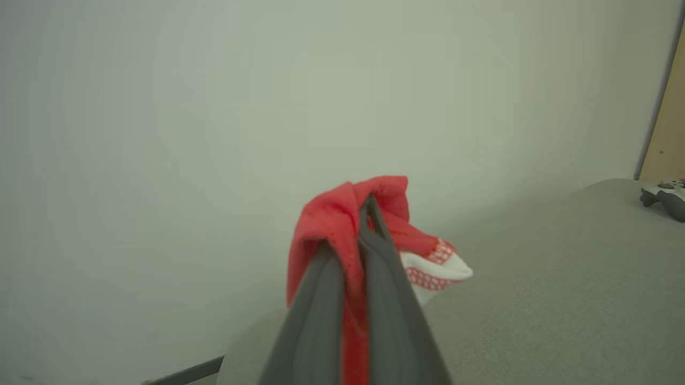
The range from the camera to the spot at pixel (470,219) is 86.6cm.
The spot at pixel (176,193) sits 53.0cm from the camera.
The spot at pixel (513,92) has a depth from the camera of 73.9cm.
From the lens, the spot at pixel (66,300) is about 52.5cm away.
